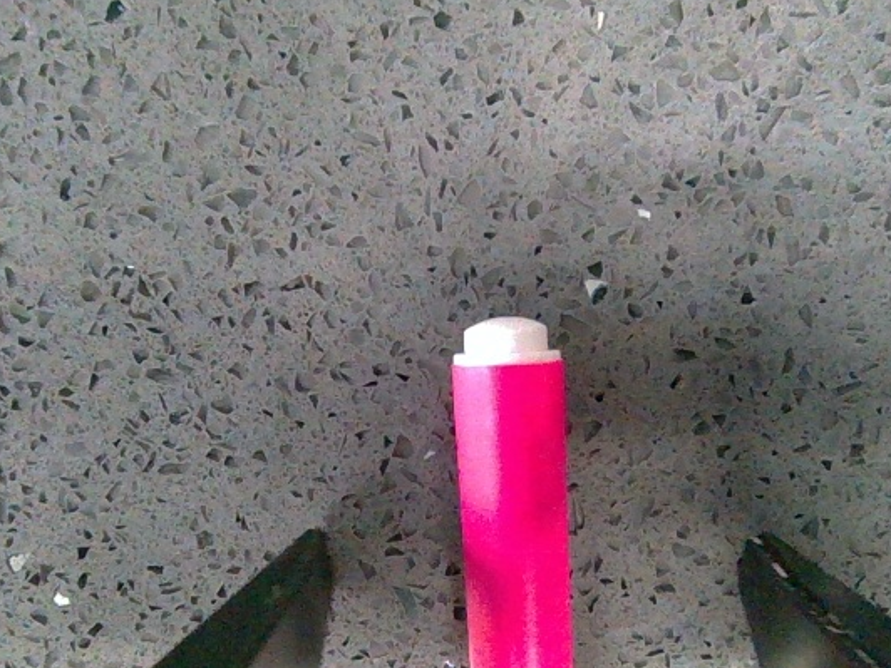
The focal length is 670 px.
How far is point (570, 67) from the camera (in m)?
0.096
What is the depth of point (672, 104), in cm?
9.5
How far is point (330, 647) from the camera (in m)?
0.104
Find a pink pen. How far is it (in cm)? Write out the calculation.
Pixel: (508, 377)
Edge pixels: (464, 560), (568, 556)
Apparent size = √((568 - 464)² + (560 - 556)²) = 104 px
Actual size ≈ 1.4 cm
Distance from the camera = focal length × actual size / apparent size = 670 × 1.4 / 104 = 9.0 cm
